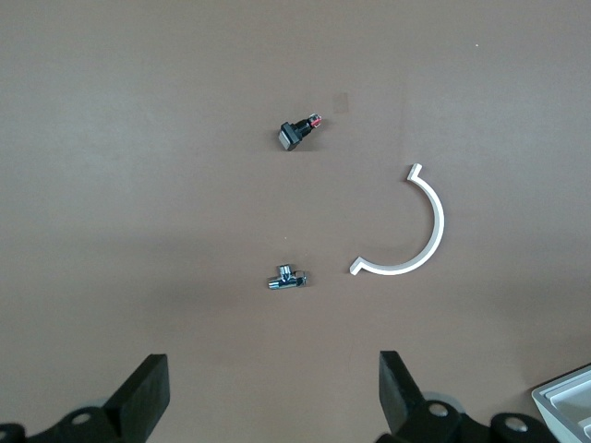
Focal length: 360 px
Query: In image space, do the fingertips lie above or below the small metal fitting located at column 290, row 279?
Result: Below.
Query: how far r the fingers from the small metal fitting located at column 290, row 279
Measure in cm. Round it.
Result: 40cm.
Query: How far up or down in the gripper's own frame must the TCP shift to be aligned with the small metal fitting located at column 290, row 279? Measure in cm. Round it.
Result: Down: 6cm.
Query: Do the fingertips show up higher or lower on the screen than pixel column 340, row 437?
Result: Higher.
